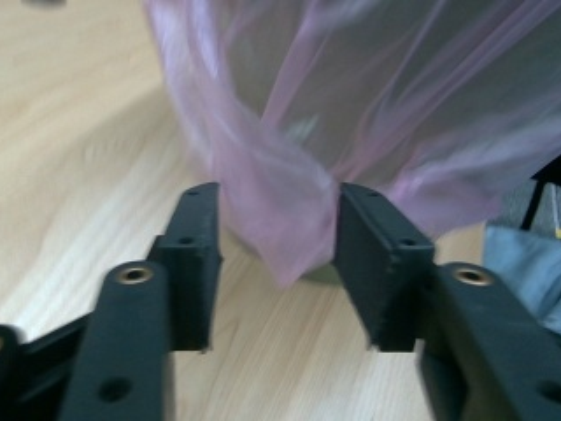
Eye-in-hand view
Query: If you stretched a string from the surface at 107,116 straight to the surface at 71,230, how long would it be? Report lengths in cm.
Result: They're about 11.9 cm apart.
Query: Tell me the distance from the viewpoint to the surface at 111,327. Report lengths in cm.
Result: Depth: 5.7 cm.
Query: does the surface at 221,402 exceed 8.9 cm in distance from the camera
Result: Yep
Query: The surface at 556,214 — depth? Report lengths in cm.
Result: Its depth is about 149.4 cm.
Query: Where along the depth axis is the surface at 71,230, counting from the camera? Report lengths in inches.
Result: Close to 8.5 in.
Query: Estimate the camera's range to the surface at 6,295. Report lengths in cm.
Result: Looks like 18.2 cm.
